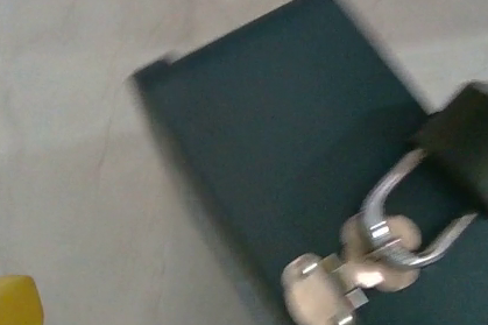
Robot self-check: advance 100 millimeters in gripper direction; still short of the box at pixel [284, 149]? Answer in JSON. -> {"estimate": false}
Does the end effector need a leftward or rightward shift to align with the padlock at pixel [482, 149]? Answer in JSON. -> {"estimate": "right"}
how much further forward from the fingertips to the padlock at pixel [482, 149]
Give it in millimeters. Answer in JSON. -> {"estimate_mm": 44}
